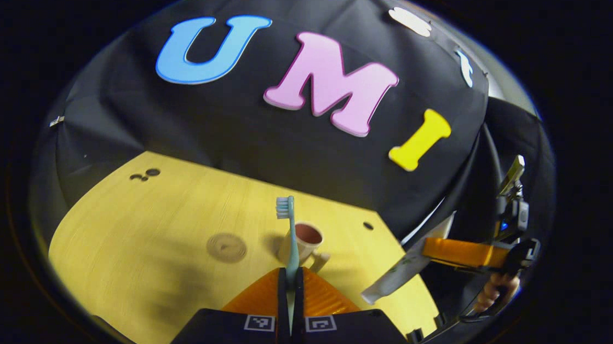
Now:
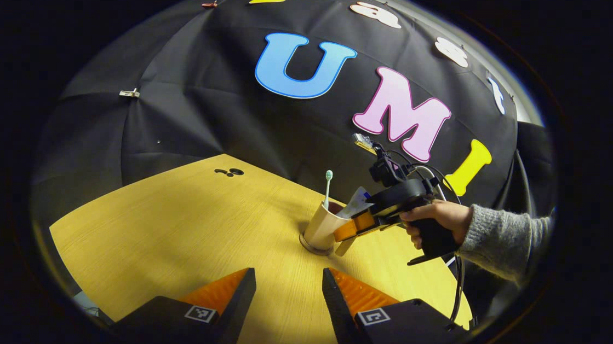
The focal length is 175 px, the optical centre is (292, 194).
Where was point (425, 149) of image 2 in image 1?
[362, 121]
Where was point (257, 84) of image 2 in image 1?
[158, 77]
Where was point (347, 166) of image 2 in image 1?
[268, 149]
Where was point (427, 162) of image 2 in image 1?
[365, 135]
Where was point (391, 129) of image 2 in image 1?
[315, 102]
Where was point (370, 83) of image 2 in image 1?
[286, 52]
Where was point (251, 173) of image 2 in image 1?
[169, 169]
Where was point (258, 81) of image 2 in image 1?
[159, 74]
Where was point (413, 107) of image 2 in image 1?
[346, 74]
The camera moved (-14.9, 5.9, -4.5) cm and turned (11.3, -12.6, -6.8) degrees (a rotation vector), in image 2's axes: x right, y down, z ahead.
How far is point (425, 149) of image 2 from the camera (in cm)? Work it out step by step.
Match in image 1: (362, 121)
Lens distortion: too large to triangulate
Depth by eye ≈ 50.4 cm
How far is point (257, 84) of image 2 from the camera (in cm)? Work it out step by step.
Match in image 1: (158, 77)
Lens distortion: too large to triangulate
Depth by eye ≈ 48.6 cm
